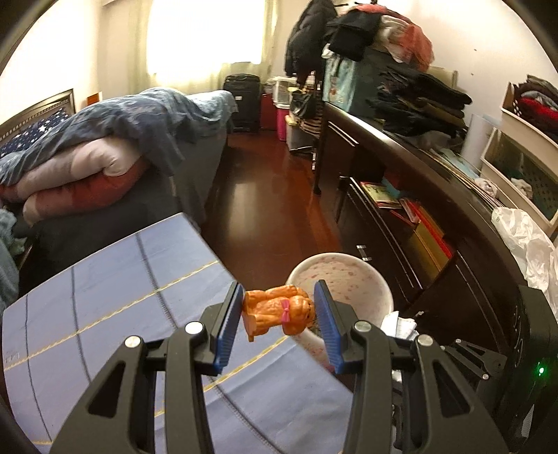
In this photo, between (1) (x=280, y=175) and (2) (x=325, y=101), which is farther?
(1) (x=280, y=175)

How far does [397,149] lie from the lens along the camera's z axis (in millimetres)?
538

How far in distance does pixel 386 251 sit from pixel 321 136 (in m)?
0.861

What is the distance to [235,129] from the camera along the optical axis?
231.6 cm

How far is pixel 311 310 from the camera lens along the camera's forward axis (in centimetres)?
11.4

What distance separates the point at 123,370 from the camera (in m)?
0.048

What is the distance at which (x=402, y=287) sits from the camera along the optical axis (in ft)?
1.808

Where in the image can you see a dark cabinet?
(435, 223)

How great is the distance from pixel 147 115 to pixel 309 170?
1502 mm

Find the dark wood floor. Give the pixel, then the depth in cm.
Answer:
(264, 195), 138.8 cm

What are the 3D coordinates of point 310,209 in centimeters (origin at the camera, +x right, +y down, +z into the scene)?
(19.0, -14.1, 131.4)

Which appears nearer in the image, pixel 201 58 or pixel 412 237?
pixel 412 237

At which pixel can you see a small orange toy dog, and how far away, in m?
(277, 310), 0.108 m

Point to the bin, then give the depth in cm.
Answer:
(379, 283), 40.9 cm

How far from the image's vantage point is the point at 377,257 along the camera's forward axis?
0.701 meters

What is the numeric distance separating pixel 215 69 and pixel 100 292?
2.864m

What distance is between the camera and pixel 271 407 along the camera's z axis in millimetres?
171

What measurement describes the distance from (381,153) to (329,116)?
1.820 ft

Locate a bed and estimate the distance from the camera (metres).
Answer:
[104, 153], 0.299 metres

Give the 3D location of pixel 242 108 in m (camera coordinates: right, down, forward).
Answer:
(-0.438, -1.436, 2.180)

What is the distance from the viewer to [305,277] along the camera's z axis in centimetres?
46.3
